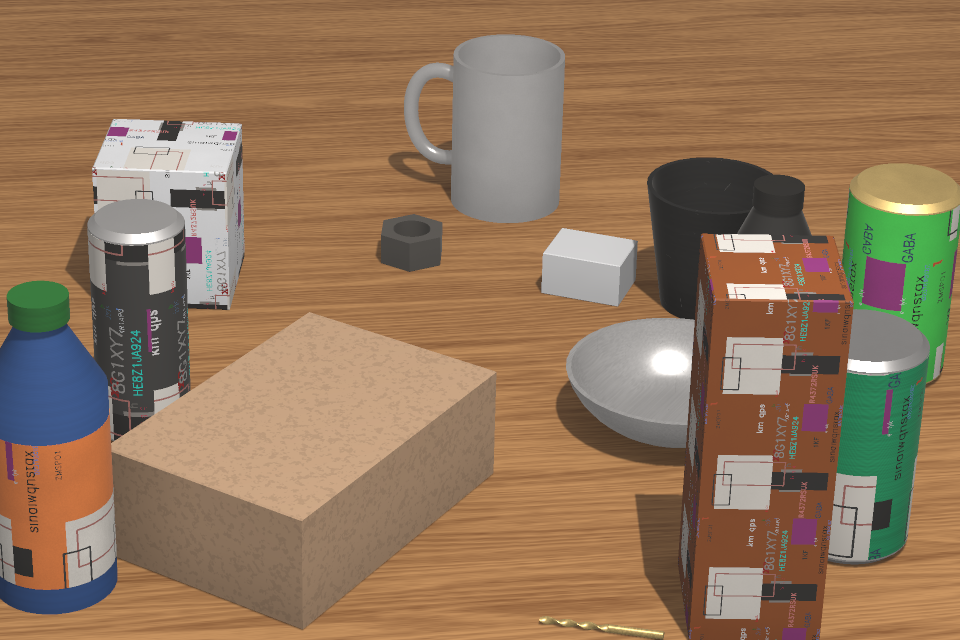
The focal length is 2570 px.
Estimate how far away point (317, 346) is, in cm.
142.3
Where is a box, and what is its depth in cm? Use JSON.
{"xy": [188, 184], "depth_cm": 156.1}
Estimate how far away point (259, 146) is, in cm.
182.3
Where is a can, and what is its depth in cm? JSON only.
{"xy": [139, 307], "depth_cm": 140.4}
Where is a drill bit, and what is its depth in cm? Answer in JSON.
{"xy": [606, 627], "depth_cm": 129.8}
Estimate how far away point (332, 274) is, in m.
1.648
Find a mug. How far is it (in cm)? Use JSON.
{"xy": [499, 126], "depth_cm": 168.9}
